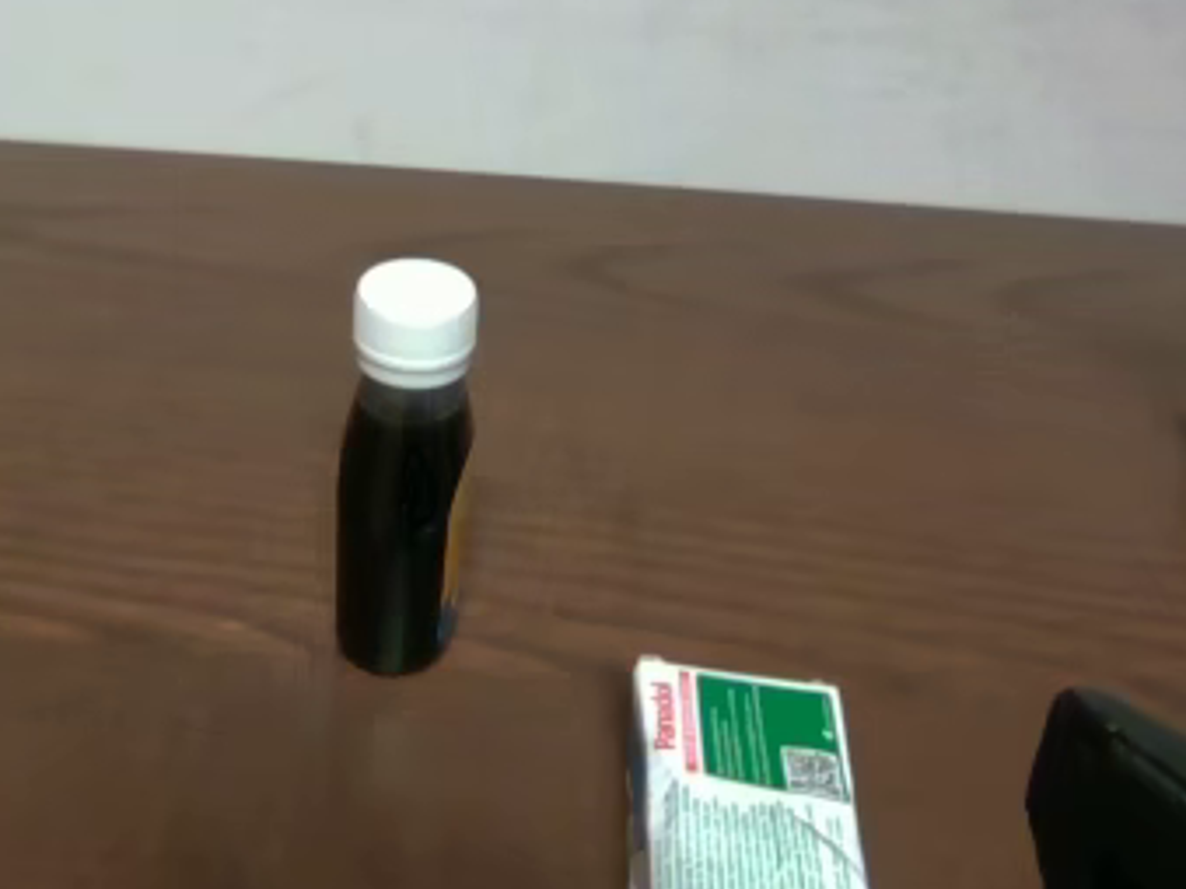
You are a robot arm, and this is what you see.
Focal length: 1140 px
Query: Which side of the photo, bottom or top, should a crop start from so that the small dark bottle at x=400, y=519 disappears before the white cap at x=414, y=292?
(A) bottom
(B) top
Result: (A) bottom
Query: Cropping away the half of the image without the small dark bottle at x=400, y=519, which half would be kept, right or left?
(A) right
(B) left
Result: (B) left
Query: Which way should the camera turn, right or left, for the white cap at x=414, y=292 to still be visible after whatever is at the centre of the current view has left the frame?
(A) right
(B) left
Result: (B) left
